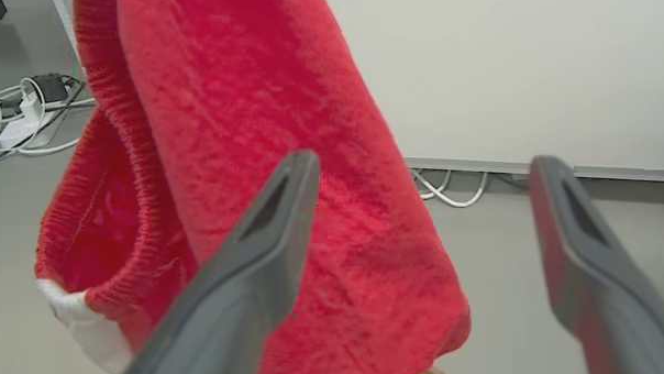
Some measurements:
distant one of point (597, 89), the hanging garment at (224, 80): point (597, 89)
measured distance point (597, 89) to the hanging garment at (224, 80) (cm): 65.9
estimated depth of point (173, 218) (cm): 16.8
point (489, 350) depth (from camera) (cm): 64.7
